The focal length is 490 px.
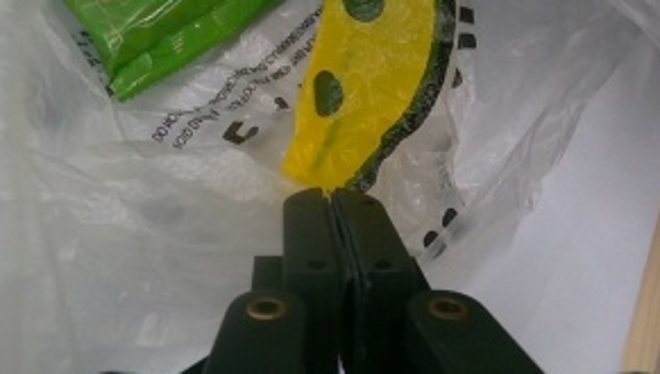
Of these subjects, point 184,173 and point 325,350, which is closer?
point 325,350

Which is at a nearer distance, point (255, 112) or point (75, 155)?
point (75, 155)

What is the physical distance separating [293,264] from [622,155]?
181 millimetres

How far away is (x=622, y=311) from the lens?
0.602 ft

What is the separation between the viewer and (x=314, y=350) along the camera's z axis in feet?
0.254

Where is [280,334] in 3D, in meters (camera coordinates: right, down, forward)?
(-0.007, 0.020, 0.064)

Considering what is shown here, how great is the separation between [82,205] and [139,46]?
2.23 inches

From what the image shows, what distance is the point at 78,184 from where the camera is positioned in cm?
13.1

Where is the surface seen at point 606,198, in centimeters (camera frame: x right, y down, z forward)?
(10.5, 0.5, 19.9)

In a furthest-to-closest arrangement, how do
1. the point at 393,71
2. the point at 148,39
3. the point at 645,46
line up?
1. the point at 645,46
2. the point at 148,39
3. the point at 393,71

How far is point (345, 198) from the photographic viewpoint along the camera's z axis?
10.3cm

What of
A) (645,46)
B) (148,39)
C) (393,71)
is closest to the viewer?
(393,71)

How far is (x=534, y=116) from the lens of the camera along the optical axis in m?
0.200

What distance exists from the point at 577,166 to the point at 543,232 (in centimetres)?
3.4

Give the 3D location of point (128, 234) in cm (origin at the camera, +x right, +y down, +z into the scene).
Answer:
(-5.5, 1.3, 12.9)

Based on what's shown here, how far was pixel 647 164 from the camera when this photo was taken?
0.211 meters

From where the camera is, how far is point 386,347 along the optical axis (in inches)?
3.07

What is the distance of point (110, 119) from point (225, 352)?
0.371 feet

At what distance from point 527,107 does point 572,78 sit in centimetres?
3.0

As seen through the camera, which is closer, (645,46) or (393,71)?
(393,71)

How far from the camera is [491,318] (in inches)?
2.78

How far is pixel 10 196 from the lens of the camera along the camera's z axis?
4.84 inches

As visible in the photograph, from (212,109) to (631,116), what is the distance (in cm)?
17.4
